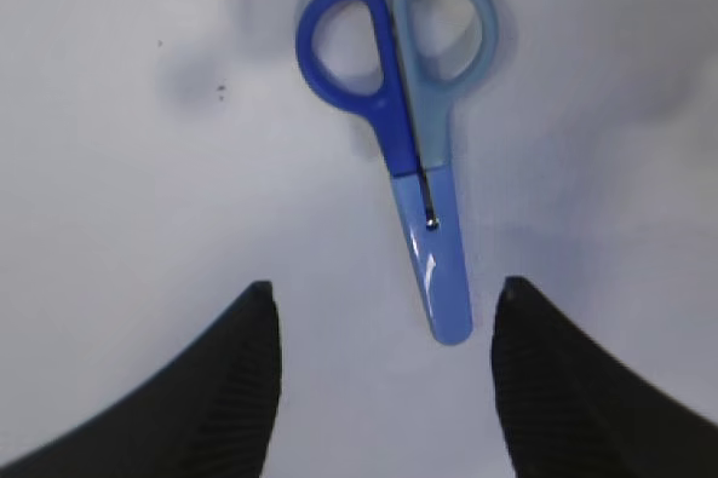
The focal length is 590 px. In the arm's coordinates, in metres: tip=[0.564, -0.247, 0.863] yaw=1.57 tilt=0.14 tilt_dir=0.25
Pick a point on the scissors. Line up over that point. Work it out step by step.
Scissors: pixel (406, 136)
Spot straight below the gripper: (372, 146)
Offset right in the picture ≈ 0.009 m
Offset up in the picture ≈ 0.006 m
Picture right, in the arm's axes = (cos(yaw), sin(yaw)) = (cos(1.57), sin(1.57)) = (0.001, 1.000)
Picture up, in the arm's axes = (-sin(yaw), cos(yaw)) = (-1.000, 0.001)
Move = offset right × picture right + offset up × picture up = 0.009 × (0.001, 1.000) + 0.006 × (-1.000, 0.001) = (-0.006, 0.009) m
Goal = tip + move = (0.564, -0.247) + (-0.006, 0.009) = (0.558, -0.238) m
Distance to move = √((-0.006)² + 0.009²) = 0.011 m
Lined up already (within 0.02 m)? 0.011 < 0.02, so yes
